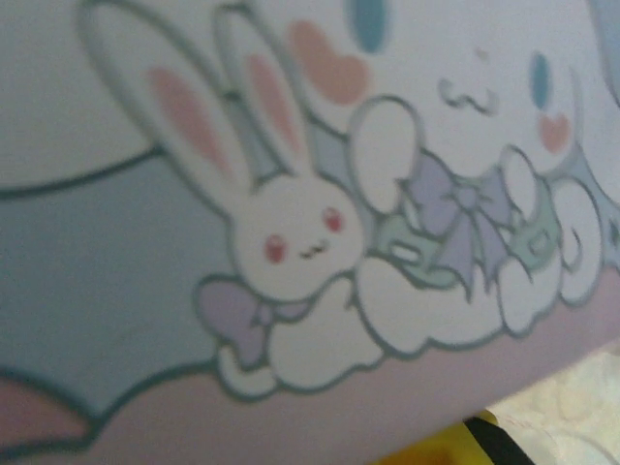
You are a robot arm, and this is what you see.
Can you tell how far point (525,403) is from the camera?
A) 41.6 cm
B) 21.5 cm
B
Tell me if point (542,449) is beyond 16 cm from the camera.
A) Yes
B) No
A
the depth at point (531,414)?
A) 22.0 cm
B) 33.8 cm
A
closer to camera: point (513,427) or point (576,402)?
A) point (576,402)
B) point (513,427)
B
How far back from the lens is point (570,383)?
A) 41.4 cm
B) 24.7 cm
B
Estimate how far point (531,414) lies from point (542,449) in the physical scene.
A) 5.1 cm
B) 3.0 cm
B
